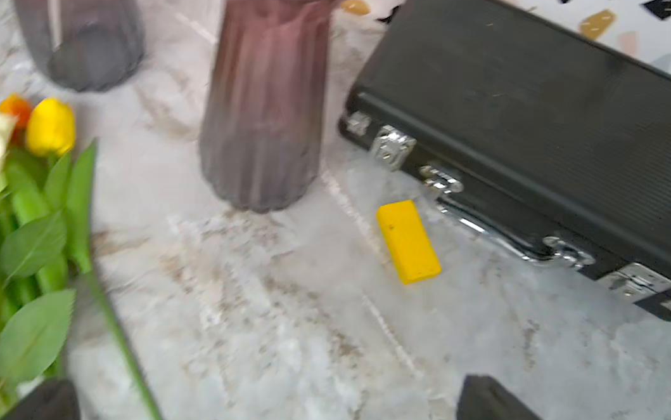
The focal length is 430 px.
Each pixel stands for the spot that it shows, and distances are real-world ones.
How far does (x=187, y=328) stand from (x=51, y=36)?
233mm

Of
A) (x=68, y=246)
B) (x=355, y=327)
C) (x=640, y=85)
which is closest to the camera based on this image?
(x=68, y=246)

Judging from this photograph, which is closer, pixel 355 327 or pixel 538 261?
pixel 355 327

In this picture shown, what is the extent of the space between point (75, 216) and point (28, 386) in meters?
0.105

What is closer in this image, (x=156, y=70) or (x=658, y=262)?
(x=658, y=262)

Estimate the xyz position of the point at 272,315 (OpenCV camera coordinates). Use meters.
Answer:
(-0.049, 0.071, 0.322)

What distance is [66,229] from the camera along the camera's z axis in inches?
11.20

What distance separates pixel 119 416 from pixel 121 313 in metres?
0.060

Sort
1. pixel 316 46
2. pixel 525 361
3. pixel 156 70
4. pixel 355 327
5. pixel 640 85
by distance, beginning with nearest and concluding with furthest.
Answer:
1. pixel 316 46
2. pixel 355 327
3. pixel 525 361
4. pixel 156 70
5. pixel 640 85

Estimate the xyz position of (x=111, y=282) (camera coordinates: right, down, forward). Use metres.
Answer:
(-0.166, 0.050, 0.300)

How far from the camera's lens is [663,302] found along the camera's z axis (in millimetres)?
364

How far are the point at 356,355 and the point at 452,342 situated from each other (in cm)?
7.5

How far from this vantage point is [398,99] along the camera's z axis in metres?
0.344

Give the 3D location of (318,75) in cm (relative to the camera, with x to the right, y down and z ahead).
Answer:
(-1.1, -7.5, 24.7)

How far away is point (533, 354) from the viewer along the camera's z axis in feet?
1.182

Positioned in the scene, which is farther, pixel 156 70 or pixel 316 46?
pixel 156 70

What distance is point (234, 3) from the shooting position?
7.70 inches

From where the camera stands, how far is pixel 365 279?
0.351 meters

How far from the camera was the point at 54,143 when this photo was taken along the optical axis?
0.293 m

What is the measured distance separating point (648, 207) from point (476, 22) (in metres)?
0.196

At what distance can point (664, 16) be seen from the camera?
1.470 ft

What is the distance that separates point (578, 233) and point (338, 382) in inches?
8.02

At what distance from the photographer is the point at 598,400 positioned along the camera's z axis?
1.177 ft
